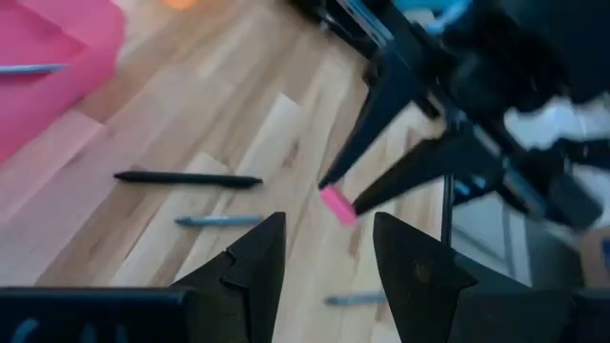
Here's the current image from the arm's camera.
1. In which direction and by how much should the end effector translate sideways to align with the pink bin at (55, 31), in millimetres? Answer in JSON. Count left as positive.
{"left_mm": 267}
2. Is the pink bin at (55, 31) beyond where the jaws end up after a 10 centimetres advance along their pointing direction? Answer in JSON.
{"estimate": true}
